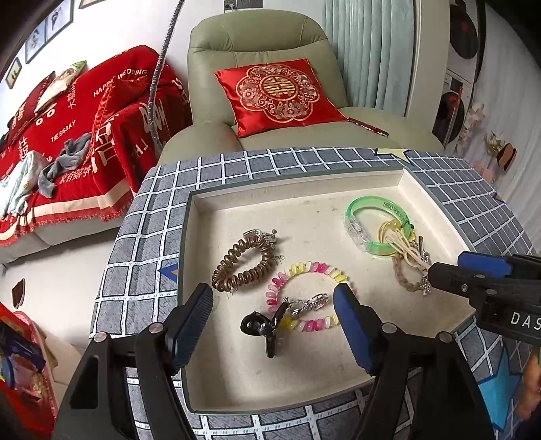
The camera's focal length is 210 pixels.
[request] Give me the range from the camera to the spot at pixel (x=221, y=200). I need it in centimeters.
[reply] It's roughly 23.2 centimeters from the lens.
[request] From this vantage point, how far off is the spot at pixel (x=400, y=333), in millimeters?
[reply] 65 millimeters, roughly.
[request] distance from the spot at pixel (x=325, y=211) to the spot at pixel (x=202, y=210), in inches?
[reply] Somewhere around 5.6 inches.
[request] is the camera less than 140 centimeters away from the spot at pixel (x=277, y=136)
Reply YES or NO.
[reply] YES
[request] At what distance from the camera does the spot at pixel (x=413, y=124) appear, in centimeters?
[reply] I'd say 62.9 centimeters.
